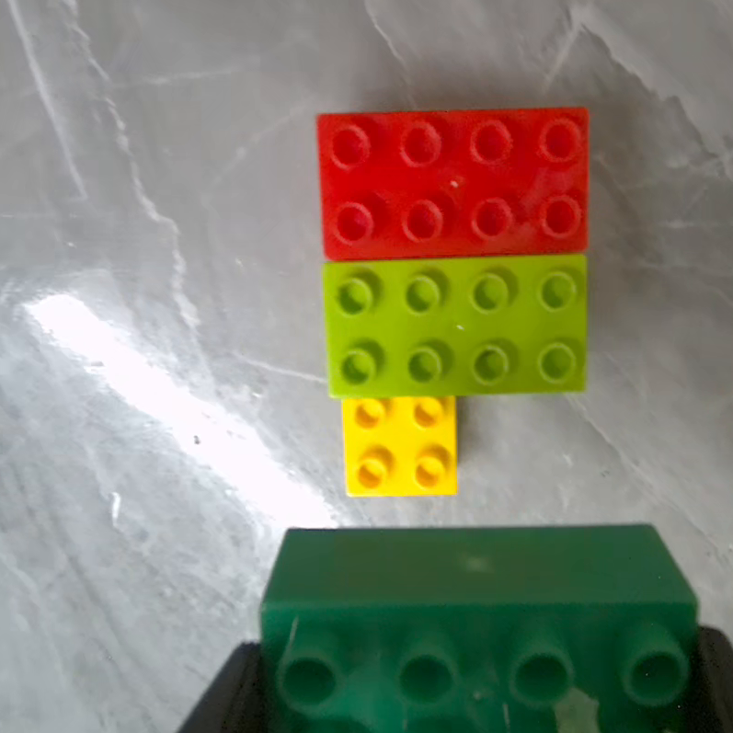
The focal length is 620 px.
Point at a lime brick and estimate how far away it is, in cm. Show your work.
Position in the image: (470, 323)
Edge pixels: (327, 330), (586, 322)
Size in pixels = √((586 − 327)² + (330 − 322)²) = 259 px
True size ≈ 6.3 cm
Depth = focal length × true size / size in pixels = 620 × 6.3 / 259 = 15.1 cm
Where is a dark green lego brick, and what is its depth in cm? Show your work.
Position in the image: (470, 657)
Edge pixels: (268, 667), (690, 661)
Size in pixels = √((690 − 268)² + (667 − 661)²) = 422 px
True size ≈ 5.9 cm
Depth = focal length × true size / size in pixels = 620 × 5.9 / 422 = 8.7 cm
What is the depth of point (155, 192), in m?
0.185
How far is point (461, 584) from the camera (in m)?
0.092
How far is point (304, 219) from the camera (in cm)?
18.6
